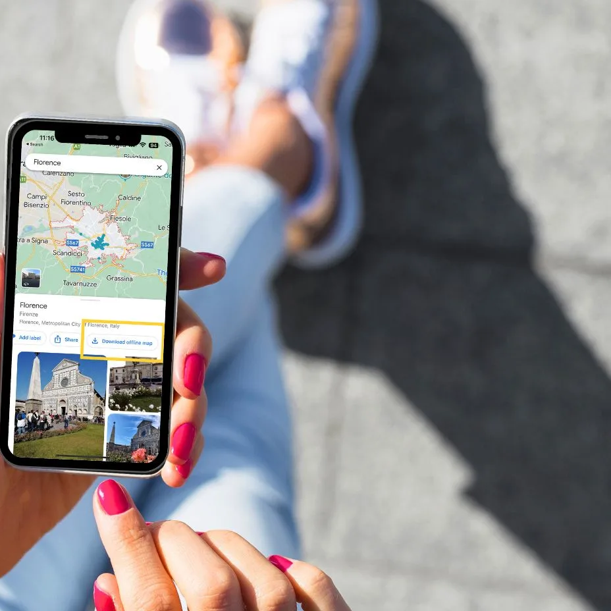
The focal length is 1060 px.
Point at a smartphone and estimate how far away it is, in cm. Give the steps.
Pixel: (91, 293)
Edges: (85, 470), (97, 119)
Size in the image = √((97 − 85)² + (470 − 119)²) = 351 px
Physical size ≈ 14.3 cm
Distance = focal length × physical size ÷ size in the image = 1060 × 14.3 ÷ 351 = 43.2 cm
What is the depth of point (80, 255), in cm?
43.1
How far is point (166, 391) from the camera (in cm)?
43.6
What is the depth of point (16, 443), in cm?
43.5
